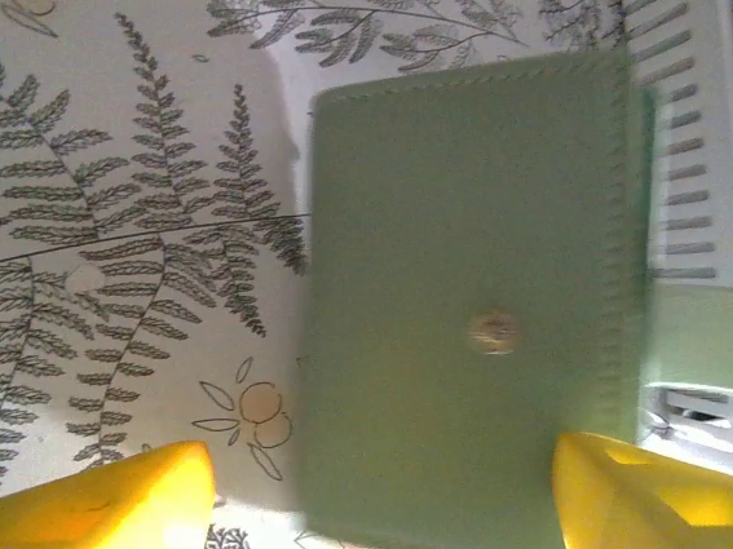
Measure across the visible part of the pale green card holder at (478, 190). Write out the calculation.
Physical size ~ 6.8 cm
Opposite edges: (310, 305), (643, 322)
Size in pixels = sqrt((643 - 310)**2 + (322 - 305)**2) = 333 px
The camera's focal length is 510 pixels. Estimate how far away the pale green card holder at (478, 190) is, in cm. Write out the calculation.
Distance from the camera = focal length * physical size / size in pixels = 510 * 6.8 / 333 = 10.4 cm
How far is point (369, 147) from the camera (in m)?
0.109
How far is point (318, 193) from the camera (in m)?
0.115
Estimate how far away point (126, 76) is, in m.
0.110
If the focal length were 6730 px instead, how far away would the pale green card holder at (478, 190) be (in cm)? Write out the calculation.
Distance from the camera = focal length * physical size / size in pixels = 6730 * 6.8 / 333 = 137.4 cm
